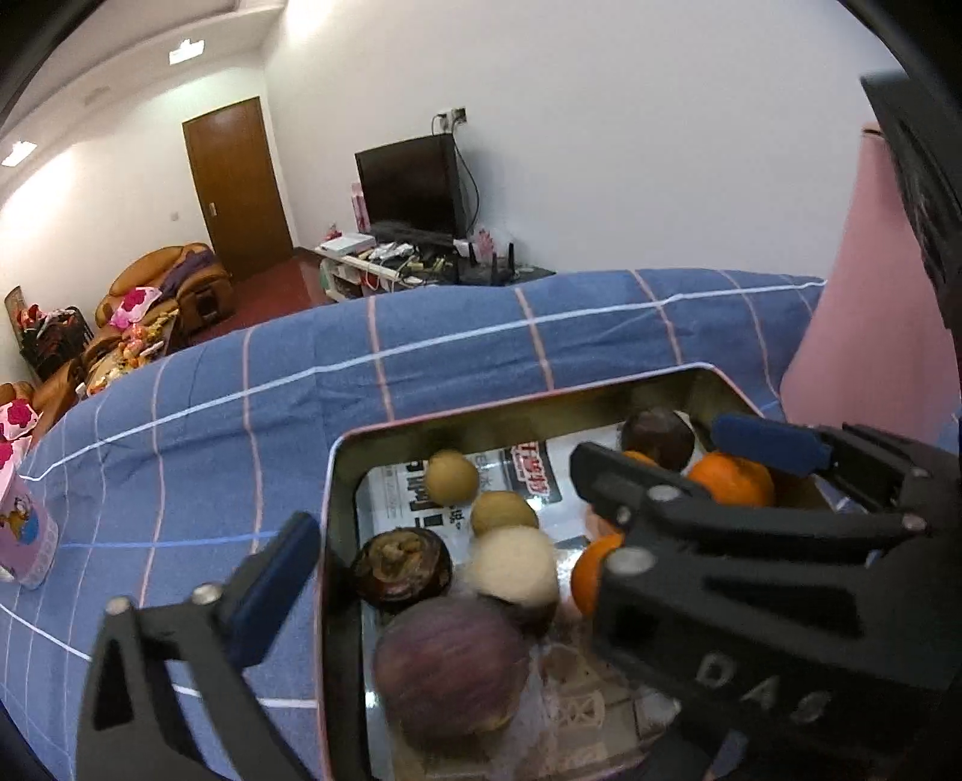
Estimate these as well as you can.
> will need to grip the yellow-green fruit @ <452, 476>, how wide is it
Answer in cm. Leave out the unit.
2.5
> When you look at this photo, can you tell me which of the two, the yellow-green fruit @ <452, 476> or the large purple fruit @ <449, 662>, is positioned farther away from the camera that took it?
yellow-green fruit
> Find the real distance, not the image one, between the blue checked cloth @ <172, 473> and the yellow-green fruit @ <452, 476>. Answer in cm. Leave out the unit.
19.7
